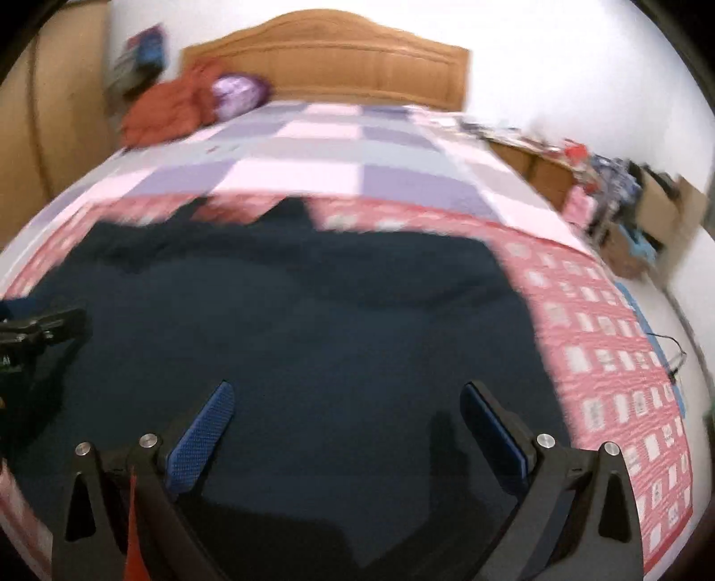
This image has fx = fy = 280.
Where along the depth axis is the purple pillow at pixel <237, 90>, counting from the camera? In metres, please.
Somewhere near 1.061 metres.
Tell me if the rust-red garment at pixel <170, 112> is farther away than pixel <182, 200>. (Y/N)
Y.
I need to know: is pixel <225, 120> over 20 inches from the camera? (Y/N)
Y.
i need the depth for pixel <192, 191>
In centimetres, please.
Roughly 50.8 centimetres.
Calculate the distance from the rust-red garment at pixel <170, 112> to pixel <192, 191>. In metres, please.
Approximately 0.929 metres.
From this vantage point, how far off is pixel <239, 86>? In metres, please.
Pixel <239, 86> sits about 1.071 metres away.
